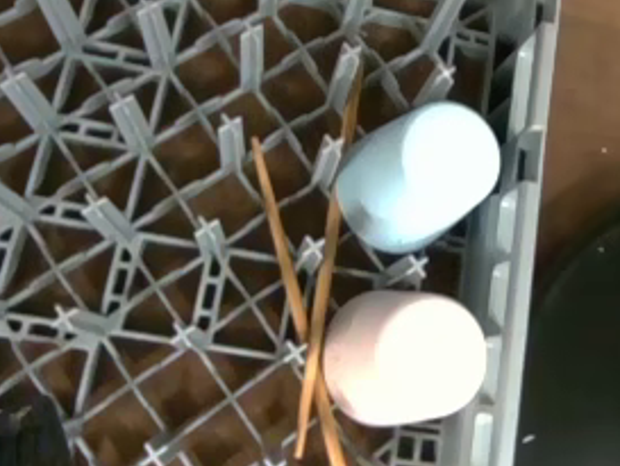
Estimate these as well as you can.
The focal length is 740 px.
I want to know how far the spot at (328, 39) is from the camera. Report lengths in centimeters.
That's 47cm.

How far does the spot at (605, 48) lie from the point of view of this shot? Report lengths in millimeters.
508mm, roughly.

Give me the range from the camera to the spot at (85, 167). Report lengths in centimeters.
It's roughly 46cm from the lens.

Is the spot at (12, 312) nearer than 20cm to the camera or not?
no

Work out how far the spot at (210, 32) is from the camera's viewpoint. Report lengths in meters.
About 0.47m from the camera.

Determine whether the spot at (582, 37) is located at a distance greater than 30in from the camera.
no

